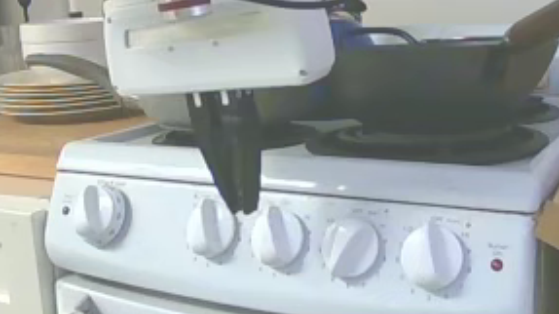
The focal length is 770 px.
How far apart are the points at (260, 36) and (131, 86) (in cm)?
14.2
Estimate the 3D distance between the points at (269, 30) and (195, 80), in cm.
8.3
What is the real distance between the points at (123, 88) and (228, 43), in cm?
12.2
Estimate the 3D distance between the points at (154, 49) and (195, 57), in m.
0.041
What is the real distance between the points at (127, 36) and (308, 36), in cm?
16.8
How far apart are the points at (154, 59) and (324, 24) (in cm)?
14.4
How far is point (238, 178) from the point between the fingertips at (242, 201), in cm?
2.8
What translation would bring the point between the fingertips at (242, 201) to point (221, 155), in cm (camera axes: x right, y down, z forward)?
-1.5, -3.8, -1.4
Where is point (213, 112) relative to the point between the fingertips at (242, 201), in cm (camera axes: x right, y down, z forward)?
-2.1, -7.1, -1.8
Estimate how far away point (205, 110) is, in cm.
58.8
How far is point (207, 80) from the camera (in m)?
0.569
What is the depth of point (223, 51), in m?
0.554
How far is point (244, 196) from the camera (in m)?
0.592
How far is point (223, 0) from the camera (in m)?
0.533
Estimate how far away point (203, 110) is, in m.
0.589
